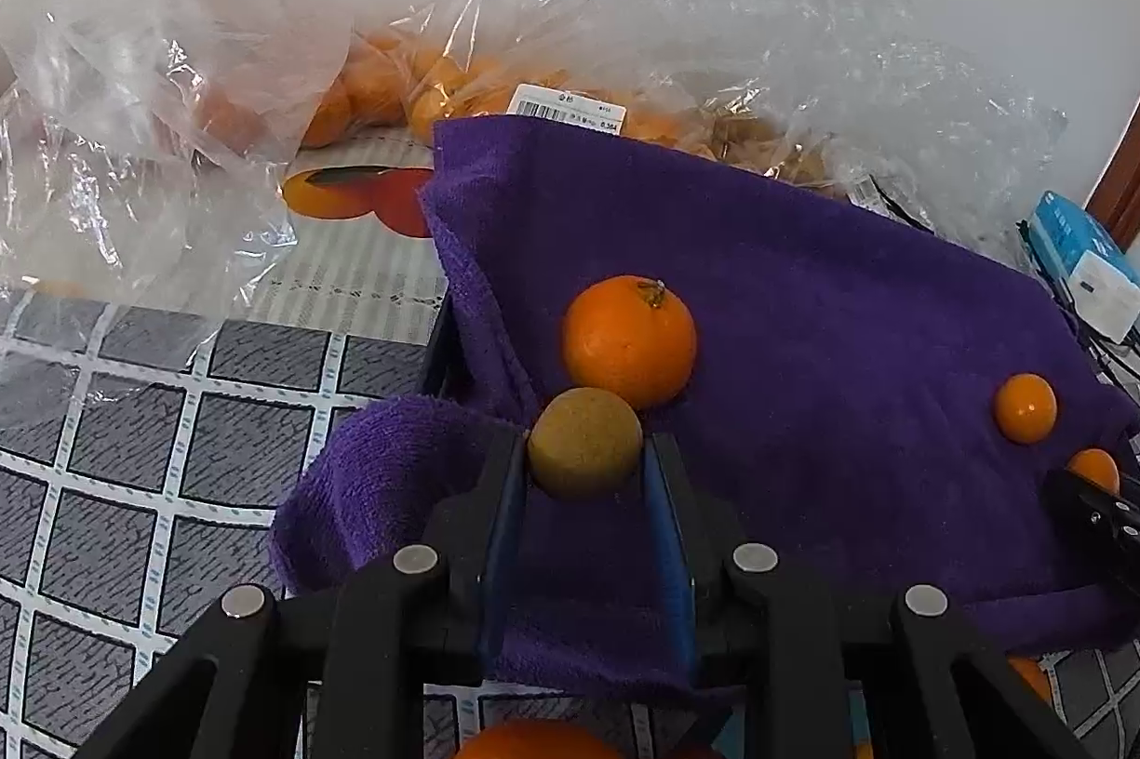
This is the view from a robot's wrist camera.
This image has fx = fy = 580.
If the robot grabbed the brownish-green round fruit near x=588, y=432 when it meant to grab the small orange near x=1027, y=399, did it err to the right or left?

left

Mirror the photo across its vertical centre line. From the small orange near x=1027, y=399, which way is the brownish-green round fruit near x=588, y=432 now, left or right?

right

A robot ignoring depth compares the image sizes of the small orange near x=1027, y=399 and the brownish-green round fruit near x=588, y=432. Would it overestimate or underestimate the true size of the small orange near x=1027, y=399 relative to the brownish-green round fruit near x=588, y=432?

underestimate

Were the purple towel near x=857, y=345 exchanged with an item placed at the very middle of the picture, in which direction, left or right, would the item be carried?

right

